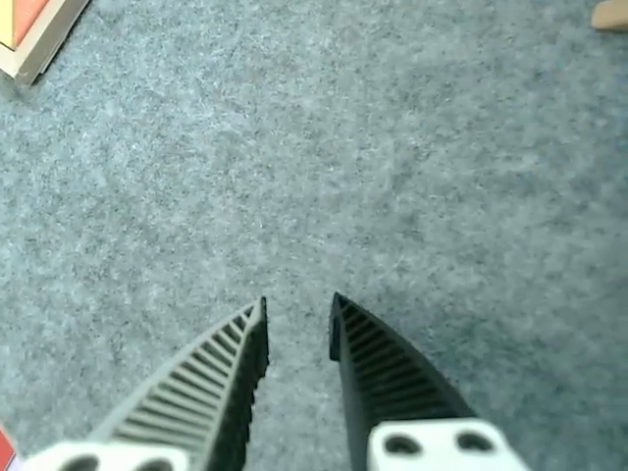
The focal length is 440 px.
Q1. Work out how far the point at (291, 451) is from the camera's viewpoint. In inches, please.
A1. 5.8 inches.

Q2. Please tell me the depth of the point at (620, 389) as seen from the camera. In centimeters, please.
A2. 12.5 centimeters.

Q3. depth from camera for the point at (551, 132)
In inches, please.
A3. 5.6 inches.

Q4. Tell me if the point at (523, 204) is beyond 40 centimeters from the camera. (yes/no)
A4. No.

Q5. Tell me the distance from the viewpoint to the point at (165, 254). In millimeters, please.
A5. 175 millimeters.

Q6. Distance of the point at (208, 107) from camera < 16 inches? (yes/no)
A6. Yes.

